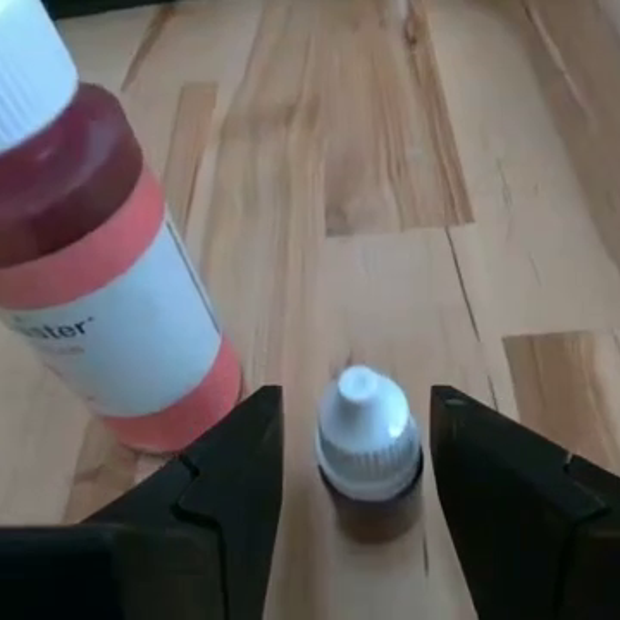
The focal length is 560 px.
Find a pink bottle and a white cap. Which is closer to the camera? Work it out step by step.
Pink bottle: pixel (30, 197), depth: about 7.2 cm
White cap: pixel (365, 441), depth: about 9.4 cm
Compare the depths: 7.2 < 9.4
Answer: pink bottle
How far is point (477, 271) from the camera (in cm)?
14.9
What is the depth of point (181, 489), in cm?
6.5
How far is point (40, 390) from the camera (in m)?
0.147
